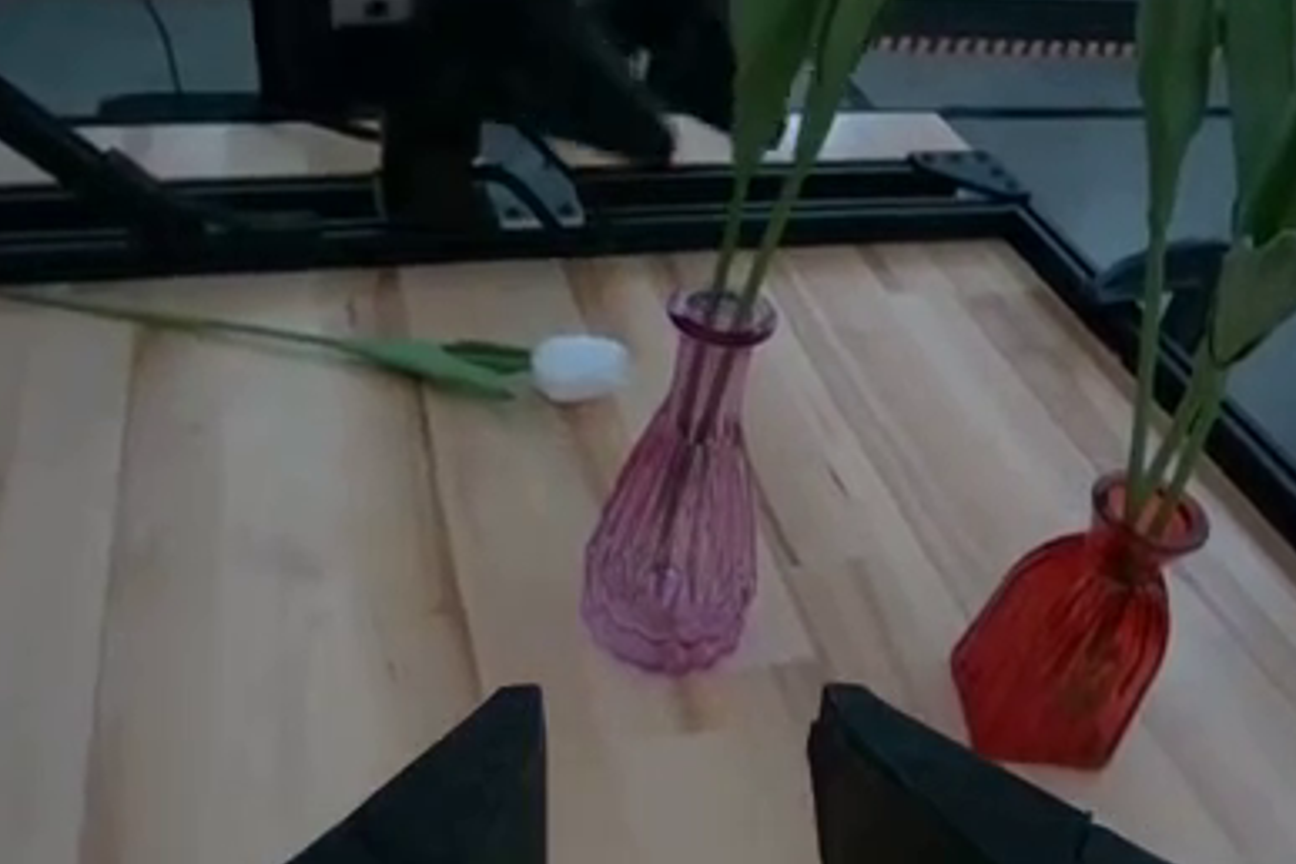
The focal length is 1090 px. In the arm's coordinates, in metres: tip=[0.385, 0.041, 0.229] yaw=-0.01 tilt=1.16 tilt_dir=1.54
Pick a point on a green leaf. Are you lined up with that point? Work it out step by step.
Green leaf: at (1270, 276)
Where the gripper would land if it went straight down: below the picture
Gap right in the picture ≈ 0.131 m
Gap up in the picture ≈ 0.132 m
Picture right, in the arm's axes = (cos(yaw), sin(yaw)) = (cos(-0.01), sin(-0.01)) = (1.000, -0.010)
Picture up, in the arm's axes = (-sin(yaw), cos(yaw)) = (0.010, 1.000)
Move = gap right * picture right + gap up * picture up = 0.131 * (1.000, -0.010) + 0.132 * (0.010, 1.000) = (0.132, 0.131) m
New position = tip + move = (0.385, 0.041) + (0.132, 0.131) = (0.517, 0.172) m
Distance to move = sqrt(0.132^2 + 0.131^2) = 0.186 m
Lined up (within 0.02 m)? 0.186 >= 0.02, so no
